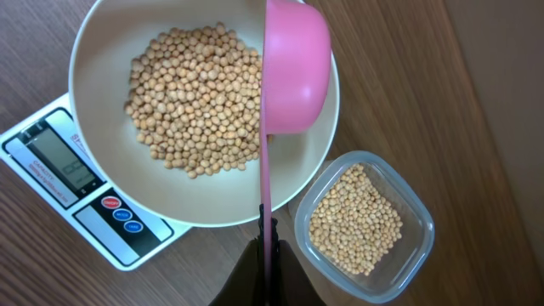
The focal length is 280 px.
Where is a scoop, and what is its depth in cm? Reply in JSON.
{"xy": [297, 37], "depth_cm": 11.9}
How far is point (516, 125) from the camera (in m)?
0.382
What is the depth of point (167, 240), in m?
0.255
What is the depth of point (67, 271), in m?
0.247
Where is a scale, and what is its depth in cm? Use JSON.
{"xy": [42, 151], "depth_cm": 21.6}
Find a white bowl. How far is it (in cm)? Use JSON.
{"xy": [208, 201], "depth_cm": 20.6}
